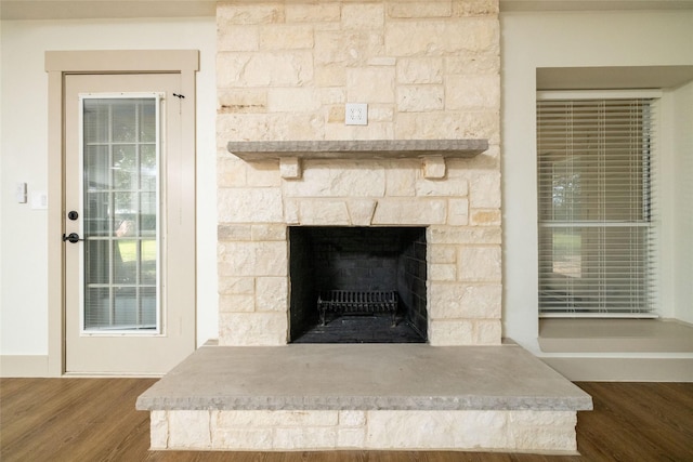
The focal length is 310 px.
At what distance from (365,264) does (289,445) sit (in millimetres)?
1233

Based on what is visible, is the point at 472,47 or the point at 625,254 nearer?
the point at 472,47

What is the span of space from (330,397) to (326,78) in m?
1.62

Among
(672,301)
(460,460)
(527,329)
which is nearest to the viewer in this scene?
(460,460)

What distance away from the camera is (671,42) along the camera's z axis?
1.85 meters

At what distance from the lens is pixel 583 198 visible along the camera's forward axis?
2.22 meters

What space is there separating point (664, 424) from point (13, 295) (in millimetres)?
3713

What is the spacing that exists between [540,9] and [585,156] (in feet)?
3.42

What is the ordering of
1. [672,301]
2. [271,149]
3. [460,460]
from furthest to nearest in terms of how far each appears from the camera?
[672,301] → [271,149] → [460,460]

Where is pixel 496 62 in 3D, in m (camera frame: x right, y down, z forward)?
(0.85, -0.96, 1.73)

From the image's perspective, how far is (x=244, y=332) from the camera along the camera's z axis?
5.67 ft

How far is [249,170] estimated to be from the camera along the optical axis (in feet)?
5.72

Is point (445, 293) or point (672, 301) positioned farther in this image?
point (672, 301)

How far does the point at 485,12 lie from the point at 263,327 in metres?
2.17

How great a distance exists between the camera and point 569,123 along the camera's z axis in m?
2.20

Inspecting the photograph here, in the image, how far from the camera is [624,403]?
1.64 metres

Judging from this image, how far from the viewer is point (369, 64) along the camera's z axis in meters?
1.73

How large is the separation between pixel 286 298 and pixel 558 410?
1.35 m

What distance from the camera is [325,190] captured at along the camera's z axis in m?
1.73

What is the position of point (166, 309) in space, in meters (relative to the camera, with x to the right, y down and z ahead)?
(-1.14, 0.50, 1.93)

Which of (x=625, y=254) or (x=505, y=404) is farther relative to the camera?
(x=625, y=254)

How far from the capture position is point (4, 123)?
6.40 feet

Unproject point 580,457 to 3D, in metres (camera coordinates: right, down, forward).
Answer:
(0.96, 0.93, 1.25)
